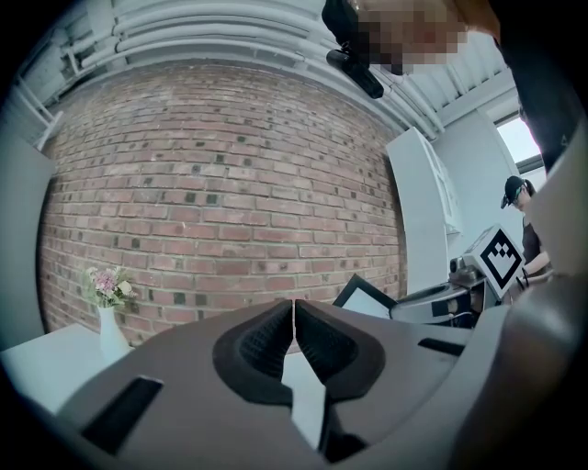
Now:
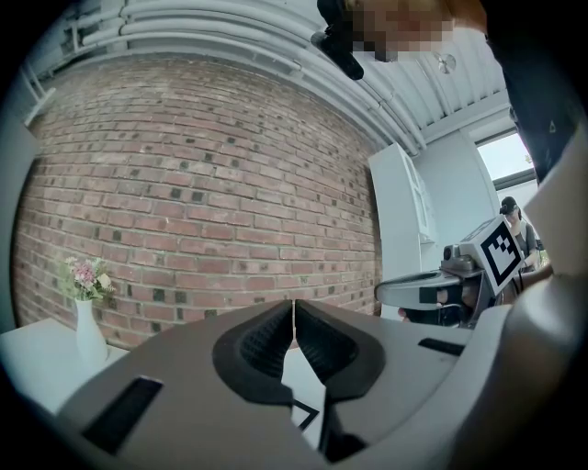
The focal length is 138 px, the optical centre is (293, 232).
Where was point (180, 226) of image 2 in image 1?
[197, 229]
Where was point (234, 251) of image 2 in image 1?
[252, 252]
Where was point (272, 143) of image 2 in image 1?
[283, 138]
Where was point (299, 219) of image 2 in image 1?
[317, 215]
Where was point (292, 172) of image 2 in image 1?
[307, 166]
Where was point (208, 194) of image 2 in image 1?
[222, 195]
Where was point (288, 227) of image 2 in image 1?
[307, 223]
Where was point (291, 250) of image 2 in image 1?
[311, 247]
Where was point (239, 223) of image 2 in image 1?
[256, 223]
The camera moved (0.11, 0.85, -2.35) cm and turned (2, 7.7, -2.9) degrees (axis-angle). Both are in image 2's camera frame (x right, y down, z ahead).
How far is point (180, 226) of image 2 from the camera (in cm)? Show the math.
Match in image 1: (197, 229)
Lens distortion: too large to triangulate
Depth by eye ≈ 40.6 cm
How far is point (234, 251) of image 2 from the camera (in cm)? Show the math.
Match in image 1: (252, 252)
Lens distortion: small
With the camera's turn undone = (252, 252) rotated by (-2, -7.7, 2.9) degrees = (229, 255)
Parallax in x = 229 − 234 = -5 px, too small to triangulate
Depth by eye ≈ 48.7 cm
